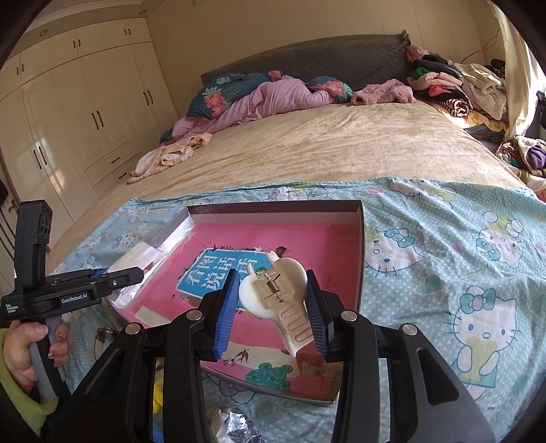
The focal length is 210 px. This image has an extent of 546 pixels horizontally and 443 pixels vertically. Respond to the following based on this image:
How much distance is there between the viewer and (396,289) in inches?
6.79

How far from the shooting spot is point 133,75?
1.689 meters

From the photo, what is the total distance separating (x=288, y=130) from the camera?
31.98 inches

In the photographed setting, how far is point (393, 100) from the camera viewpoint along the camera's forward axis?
944 mm

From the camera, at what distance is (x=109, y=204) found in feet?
2.566

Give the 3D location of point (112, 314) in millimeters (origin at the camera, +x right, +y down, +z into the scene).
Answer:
(-236, 134, 222)

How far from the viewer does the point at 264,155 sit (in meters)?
0.595

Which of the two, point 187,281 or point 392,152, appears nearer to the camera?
point 187,281

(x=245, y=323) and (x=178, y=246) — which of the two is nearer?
(x=245, y=323)

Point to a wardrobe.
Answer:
(68, 119)

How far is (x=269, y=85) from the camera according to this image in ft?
3.965

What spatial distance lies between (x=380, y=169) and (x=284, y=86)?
1.154 m

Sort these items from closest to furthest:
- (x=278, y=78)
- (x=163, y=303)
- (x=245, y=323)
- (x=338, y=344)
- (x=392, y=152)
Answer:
(x=338, y=344), (x=245, y=323), (x=163, y=303), (x=392, y=152), (x=278, y=78)

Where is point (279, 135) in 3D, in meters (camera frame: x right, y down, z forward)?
(0.033, -0.355, 0.783)

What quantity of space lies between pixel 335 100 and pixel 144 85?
7.806 feet

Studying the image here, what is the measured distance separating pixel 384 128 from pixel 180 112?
2802mm

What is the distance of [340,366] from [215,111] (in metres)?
1.480

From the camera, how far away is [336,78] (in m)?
1.411
